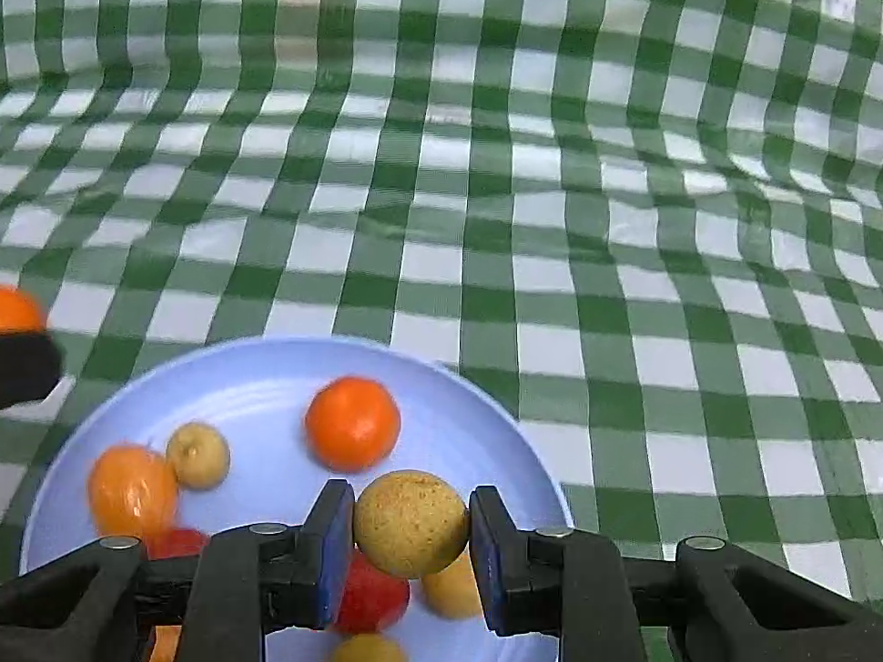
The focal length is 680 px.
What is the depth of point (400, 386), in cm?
28.8
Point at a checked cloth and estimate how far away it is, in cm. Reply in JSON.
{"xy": [689, 89], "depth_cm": 48.6}
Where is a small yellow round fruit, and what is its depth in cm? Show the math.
Position in the image: (198, 455)
Edge pixels: (184, 425), (214, 486)
Span in pixels = sqrt((214 - 184)^2 + (486 - 425)^2) = 68 px
Physical span ≈ 2.6 cm
Distance from the camera = focal length * physical span / span in pixels = 680 * 2.6 / 68 = 26.0 cm
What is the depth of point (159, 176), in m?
0.412
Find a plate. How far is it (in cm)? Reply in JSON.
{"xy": [254, 389], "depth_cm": 28.8}
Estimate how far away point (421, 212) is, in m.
0.400
